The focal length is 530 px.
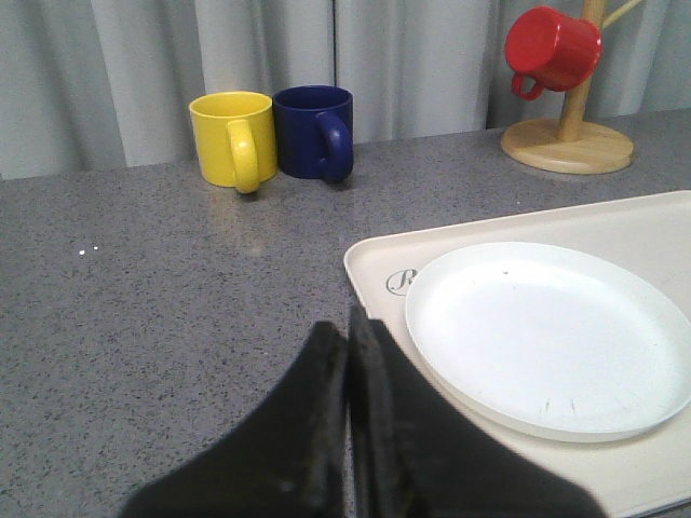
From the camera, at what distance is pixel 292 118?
550mm

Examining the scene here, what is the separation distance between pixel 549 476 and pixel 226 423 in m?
0.28

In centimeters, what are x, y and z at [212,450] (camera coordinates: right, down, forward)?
(-1.7, 2.8, 6.9)

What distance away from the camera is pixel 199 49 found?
60.0cm

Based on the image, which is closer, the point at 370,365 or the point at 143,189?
the point at 370,365

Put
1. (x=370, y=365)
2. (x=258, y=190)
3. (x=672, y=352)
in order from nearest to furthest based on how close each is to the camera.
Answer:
(x=370, y=365) → (x=672, y=352) → (x=258, y=190)

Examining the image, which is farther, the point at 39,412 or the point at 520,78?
the point at 520,78

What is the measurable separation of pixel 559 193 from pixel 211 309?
367mm

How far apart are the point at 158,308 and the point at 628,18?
66.3cm

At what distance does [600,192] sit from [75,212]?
1.747 feet

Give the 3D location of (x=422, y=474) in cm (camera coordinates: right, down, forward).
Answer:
(0.9, 2.8, 6.3)

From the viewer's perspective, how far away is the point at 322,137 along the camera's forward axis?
0.55m

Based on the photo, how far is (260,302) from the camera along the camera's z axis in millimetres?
405

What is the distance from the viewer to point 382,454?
78 mm

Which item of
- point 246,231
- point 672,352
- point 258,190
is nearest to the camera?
point 672,352

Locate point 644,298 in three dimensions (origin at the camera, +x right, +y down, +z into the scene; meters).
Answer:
(0.212, 0.045, 0.381)

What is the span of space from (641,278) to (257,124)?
378mm

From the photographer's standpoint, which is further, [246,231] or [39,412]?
[246,231]

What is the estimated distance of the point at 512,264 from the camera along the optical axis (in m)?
0.43

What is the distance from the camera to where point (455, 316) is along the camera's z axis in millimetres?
386

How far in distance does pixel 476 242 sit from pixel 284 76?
12.51 inches

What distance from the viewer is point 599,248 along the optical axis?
456 millimetres

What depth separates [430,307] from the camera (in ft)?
1.28
